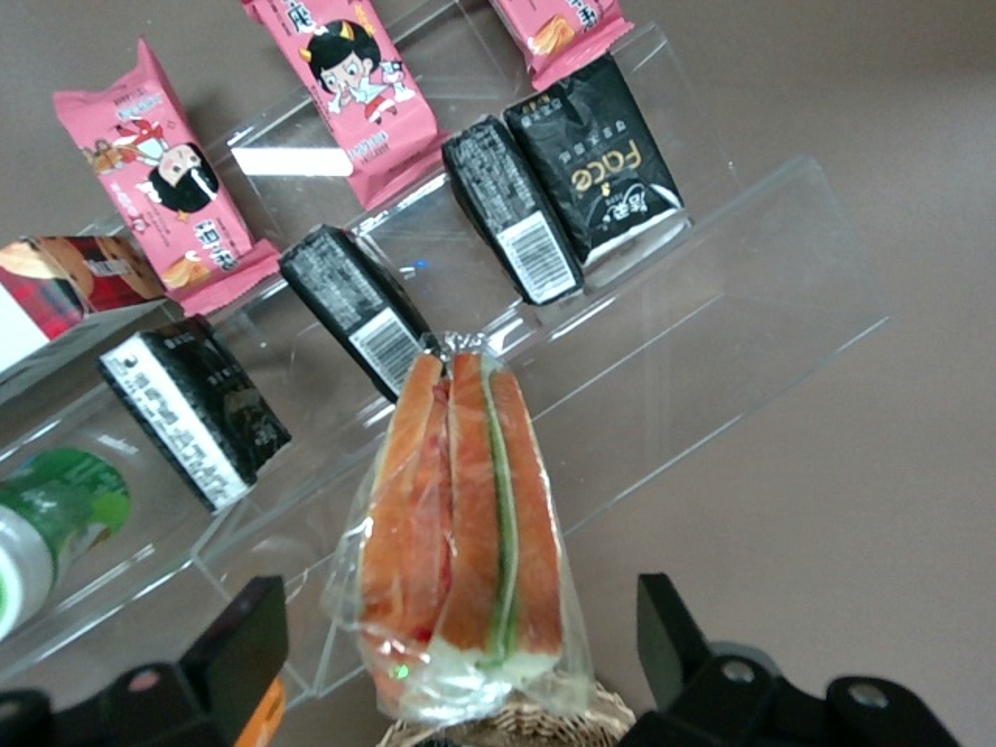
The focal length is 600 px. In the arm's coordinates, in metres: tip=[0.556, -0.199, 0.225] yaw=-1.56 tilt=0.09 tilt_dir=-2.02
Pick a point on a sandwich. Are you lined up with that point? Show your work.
Sandwich: pixel (459, 531)
Going straight down, the gripper lands at: (467, 580)
Gap right in the picture ≈ -0.002 m
Gap up in the picture ≈ 0.013 m
Picture right, in the arm's axes = (cos(yaw), sin(yaw)) = (cos(-1.56), sin(-1.56)) = (0.011, -1.000)
Picture up, in the arm's axes = (-sin(yaw), cos(yaw)) = (1.000, 0.011)
Move = gap right * picture right + gap up * picture up = -0.002 * (0.011, -1.000) + 0.013 * (1.000, 0.011) = (0.013, 0.002) m
Target = tip + move = (0.556, -0.199) + (0.013, 0.002) = (0.569, -0.197) m
Distance to move = sqrt(0.013^2 + 0.002^2) = 0.013 m
Lined up (within 0.02 m)? 0.013 < 0.02, so yes
